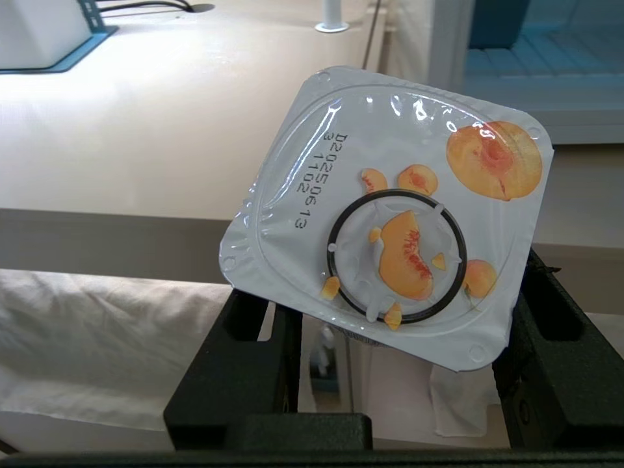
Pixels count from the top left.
Weighing the spot at pixel [324, 25] against the spot at pixel [570, 116] for camera distance, the nearer is the spot at pixel [570, 116].
For the spot at pixel [181, 171] versus the spot at pixel [180, 351], closer to the camera is the spot at pixel [181, 171].
In camera coordinates, the spot at pixel [277, 67] has a depth of 608 millimetres.
From the spot at pixel [156, 366] to the spot at pixel [181, 171] it is 467 millimetres.
In this image, the spot at pixel [156, 366] is behind the spot at pixel [149, 145] by roughly 290 millimetres.
